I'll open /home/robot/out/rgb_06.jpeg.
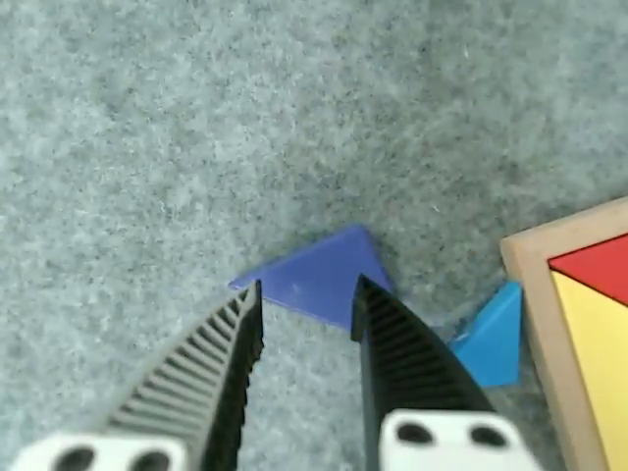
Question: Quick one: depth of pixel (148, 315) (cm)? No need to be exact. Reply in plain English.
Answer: Seen from the camera, pixel (148, 315) lies at a depth of 15 cm.

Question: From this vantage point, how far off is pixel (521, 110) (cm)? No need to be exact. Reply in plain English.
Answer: The camera is separated from pixel (521, 110) by 15 cm.

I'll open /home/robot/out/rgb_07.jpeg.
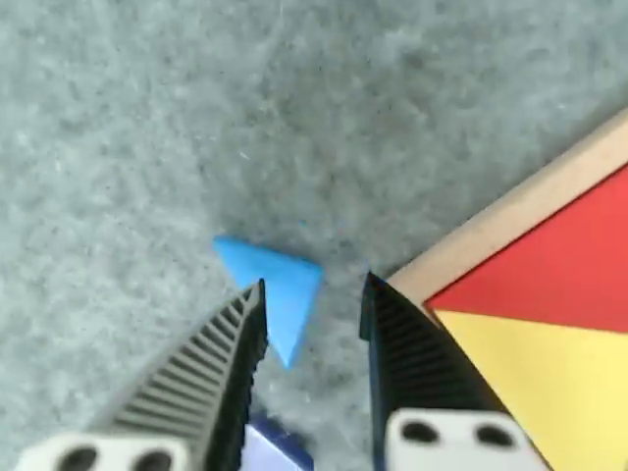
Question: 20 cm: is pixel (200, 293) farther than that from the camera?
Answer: no

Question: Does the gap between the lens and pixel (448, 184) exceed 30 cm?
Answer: no

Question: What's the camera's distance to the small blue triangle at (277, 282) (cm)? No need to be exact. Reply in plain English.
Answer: The range from the camera to the small blue triangle at (277, 282) is 14 cm.

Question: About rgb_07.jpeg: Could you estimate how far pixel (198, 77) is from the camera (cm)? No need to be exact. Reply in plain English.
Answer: The z-distance from the camera to pixel (198, 77) is 13 cm.

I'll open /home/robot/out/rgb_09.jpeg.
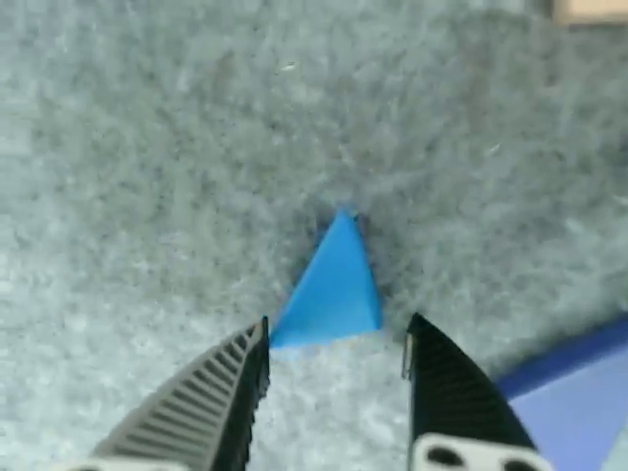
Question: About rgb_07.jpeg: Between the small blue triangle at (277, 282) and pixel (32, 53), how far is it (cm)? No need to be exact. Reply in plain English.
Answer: The real-world distance between pixel (32, 53) and the small blue triangle at (277, 282) is approximately 10 cm.

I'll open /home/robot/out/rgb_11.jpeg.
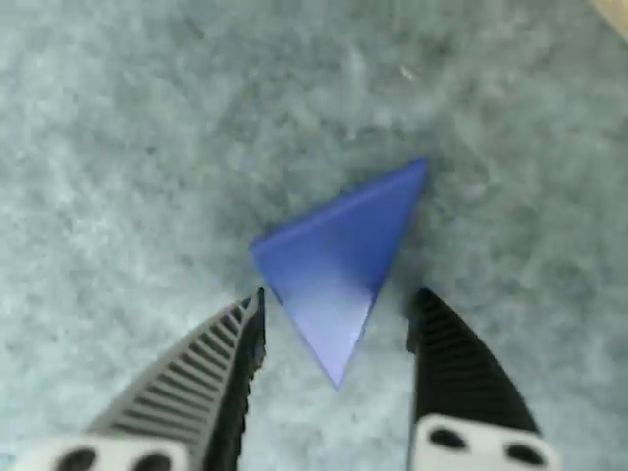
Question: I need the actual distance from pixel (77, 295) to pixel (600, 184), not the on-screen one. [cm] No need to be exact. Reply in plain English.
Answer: Going straight from pixel (77, 295) to pixel (600, 184) covers 13 cm.

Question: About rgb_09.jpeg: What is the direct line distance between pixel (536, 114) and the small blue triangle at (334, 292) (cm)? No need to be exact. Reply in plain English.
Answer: Measured in 3D, the distance from pixel (536, 114) to the small blue triangle at (334, 292) is 6 cm.

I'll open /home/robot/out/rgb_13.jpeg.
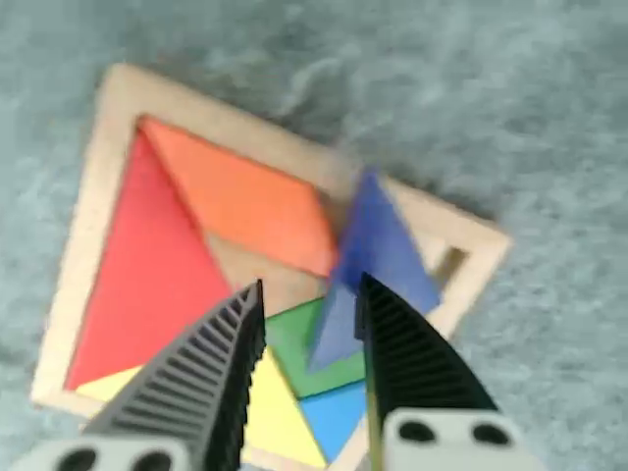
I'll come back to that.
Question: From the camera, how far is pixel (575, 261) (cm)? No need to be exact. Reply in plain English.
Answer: The z-distance from the camera to pixel (575, 261) is 14 cm.

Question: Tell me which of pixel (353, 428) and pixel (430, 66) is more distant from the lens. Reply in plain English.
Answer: Out of pixel (353, 428) and pixel (430, 66), the one further from the camera is pixel (353, 428).

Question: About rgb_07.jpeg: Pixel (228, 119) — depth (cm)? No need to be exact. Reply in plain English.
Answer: The distance between the camera and pixel (228, 119) comes out to 13 cm.

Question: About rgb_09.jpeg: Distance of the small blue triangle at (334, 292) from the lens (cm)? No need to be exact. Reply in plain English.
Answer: Measured from the camera, the small blue triangle at (334, 292) is 11 cm away.

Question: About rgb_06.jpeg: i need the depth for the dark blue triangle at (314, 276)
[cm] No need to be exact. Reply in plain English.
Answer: The z-distance from the camera to the dark blue triangle at (314, 276) is 14 cm.

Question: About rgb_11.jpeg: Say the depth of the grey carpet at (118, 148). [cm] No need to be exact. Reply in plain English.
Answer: The distance from the camera to the grey carpet at (118, 148) is 11 cm.

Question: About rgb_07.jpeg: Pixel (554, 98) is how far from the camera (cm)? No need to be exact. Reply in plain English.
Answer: From the lens, pixel (554, 98) is about 13 cm away.

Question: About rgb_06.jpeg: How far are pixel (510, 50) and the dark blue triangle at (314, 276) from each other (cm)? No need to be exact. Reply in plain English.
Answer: From pixel (510, 50) to the dark blue triangle at (314, 276) it is 10 cm.

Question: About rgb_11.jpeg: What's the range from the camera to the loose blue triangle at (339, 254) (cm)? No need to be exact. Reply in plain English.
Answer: Seen from the camera, the loose blue triangle at (339, 254) lies at a depth of 11 cm.

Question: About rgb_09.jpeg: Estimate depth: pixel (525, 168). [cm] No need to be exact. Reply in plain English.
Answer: The estimated depth of pixel (525, 168) from the camera is 10 cm.

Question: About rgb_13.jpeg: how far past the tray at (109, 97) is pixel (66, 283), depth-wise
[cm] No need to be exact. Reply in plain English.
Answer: The range offset of pixel (66, 283) beyond the tray at (109, 97) is 2 cm.

